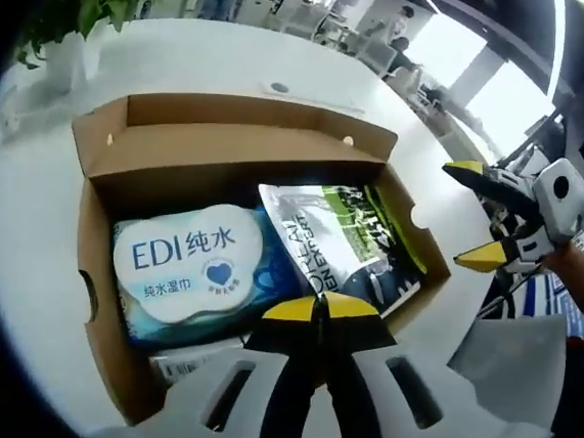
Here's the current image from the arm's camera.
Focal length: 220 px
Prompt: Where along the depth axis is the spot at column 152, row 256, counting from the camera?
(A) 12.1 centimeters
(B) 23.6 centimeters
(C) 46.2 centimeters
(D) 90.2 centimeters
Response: (A) 12.1 centimeters

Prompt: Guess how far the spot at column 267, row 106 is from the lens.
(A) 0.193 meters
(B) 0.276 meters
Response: (B) 0.276 meters

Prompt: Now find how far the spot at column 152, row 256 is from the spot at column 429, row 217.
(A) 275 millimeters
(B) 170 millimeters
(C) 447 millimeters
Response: (C) 447 millimeters

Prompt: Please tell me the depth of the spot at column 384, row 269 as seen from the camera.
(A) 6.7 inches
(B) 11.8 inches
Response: (A) 6.7 inches

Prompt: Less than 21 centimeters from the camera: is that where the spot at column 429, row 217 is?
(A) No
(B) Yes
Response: (A) No

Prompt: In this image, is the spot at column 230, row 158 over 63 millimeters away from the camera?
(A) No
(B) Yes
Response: (B) Yes

